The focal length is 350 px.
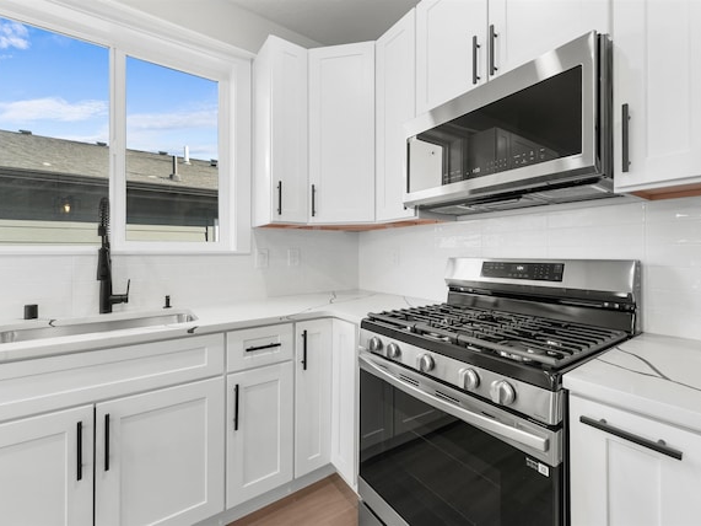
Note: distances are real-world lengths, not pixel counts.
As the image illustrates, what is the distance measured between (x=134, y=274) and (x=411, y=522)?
1758 millimetres

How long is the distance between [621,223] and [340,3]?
78.3 inches

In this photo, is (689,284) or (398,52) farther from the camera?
(398,52)

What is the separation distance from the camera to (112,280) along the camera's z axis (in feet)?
5.83

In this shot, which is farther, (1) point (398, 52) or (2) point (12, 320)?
(1) point (398, 52)

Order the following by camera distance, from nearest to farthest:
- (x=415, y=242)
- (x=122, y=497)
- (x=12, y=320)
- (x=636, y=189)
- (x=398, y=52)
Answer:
(x=636, y=189), (x=122, y=497), (x=12, y=320), (x=398, y=52), (x=415, y=242)

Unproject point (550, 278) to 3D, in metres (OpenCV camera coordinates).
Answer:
(0.85, 0.06, 1.48)

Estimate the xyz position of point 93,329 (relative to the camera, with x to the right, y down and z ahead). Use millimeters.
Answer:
(-1263, 328, 1681)

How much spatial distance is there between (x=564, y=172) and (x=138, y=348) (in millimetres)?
1630

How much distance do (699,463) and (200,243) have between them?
2.24 meters

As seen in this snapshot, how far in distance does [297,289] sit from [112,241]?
1117 mm

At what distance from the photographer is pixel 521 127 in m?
1.24

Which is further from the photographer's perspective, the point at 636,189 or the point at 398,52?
the point at 398,52

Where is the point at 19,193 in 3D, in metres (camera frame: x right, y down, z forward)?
(-1.63, -0.34, 1.67)

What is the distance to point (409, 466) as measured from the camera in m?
1.29

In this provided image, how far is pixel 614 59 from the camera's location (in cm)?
107

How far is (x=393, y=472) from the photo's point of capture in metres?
1.37

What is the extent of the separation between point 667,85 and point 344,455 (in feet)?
6.19

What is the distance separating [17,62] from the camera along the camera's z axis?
1.69 meters

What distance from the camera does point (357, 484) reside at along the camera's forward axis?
1.58 m

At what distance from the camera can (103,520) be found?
127 cm

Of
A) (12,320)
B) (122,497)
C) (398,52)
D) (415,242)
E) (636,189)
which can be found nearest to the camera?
(636,189)

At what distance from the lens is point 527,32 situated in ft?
4.16
